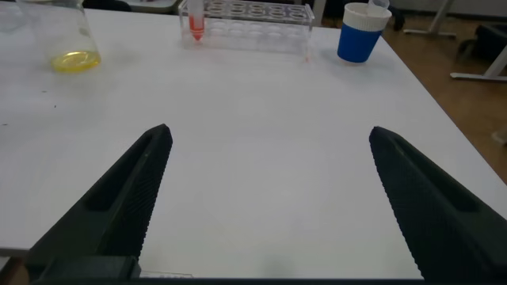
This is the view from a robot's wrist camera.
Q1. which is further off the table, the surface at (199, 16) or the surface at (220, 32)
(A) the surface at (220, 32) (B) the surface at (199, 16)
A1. B

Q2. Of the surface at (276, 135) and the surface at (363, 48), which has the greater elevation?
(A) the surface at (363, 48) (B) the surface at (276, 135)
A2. A

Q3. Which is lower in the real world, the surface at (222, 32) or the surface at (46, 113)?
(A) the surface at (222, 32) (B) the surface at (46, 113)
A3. B

